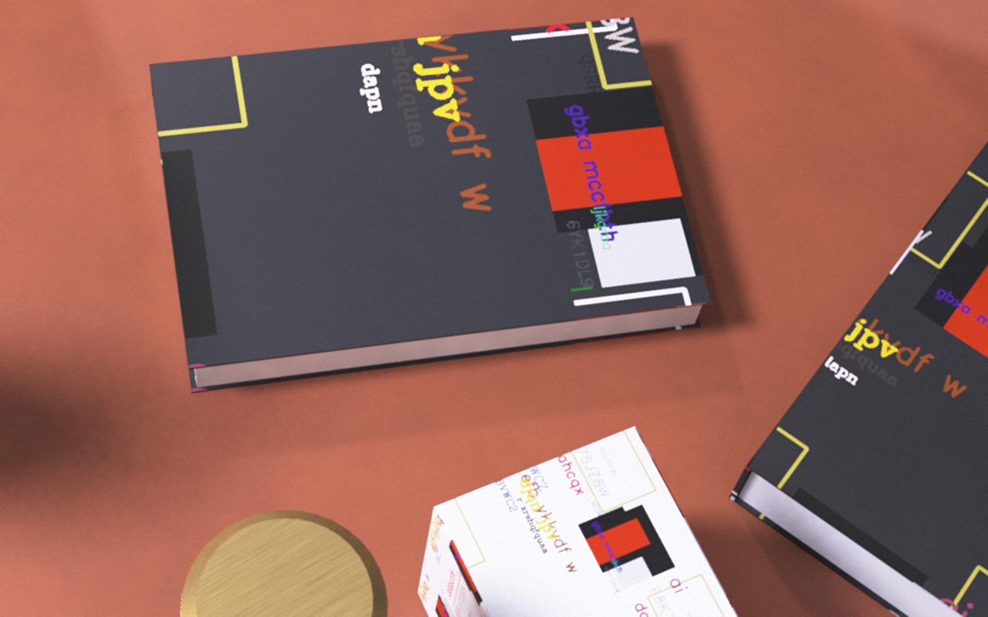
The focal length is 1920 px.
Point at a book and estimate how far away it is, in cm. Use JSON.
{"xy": [420, 202], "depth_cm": 68.4}
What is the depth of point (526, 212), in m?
0.69
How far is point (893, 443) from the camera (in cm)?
64.7
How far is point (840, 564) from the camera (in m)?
0.65
